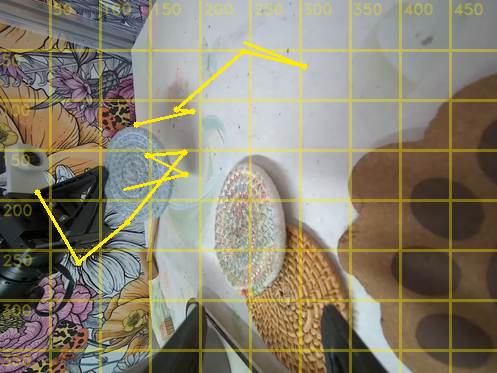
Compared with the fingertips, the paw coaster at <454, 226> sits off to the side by 2.9 in to the right.
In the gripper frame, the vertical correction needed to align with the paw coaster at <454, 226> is 1.7 in up.
